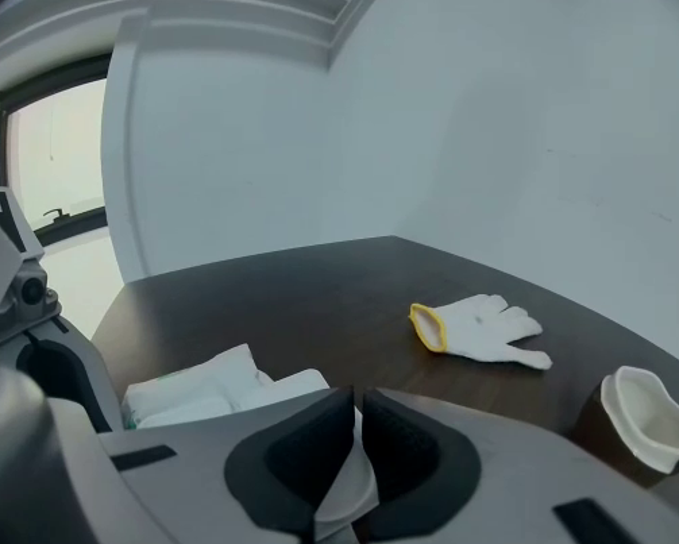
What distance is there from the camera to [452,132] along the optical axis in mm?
499

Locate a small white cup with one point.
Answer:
(647,417)

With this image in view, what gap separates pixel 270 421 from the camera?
64mm

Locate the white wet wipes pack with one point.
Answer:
[188, 390]

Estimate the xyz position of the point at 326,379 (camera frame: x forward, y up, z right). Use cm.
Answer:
(16.8, -9.6, -1.3)

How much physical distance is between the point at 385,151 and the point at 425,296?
2.171 ft

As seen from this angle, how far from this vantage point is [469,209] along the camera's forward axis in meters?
0.513

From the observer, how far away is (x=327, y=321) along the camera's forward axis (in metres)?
0.250

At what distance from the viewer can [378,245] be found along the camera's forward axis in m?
0.607

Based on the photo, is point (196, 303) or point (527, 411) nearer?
point (527, 411)

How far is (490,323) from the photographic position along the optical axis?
22.9 centimetres

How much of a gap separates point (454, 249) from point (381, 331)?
1.563 ft

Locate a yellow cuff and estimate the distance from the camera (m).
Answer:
[417,312], 0.229 m

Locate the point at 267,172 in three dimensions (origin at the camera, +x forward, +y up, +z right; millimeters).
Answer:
(827, 433, -312)

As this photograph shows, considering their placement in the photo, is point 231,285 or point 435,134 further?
point 435,134

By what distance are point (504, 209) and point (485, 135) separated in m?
0.214

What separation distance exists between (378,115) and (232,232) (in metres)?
0.769

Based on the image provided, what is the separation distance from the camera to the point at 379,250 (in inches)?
21.90

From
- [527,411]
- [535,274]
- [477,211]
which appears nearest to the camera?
[527,411]

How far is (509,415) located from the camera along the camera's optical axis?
11.7 cm
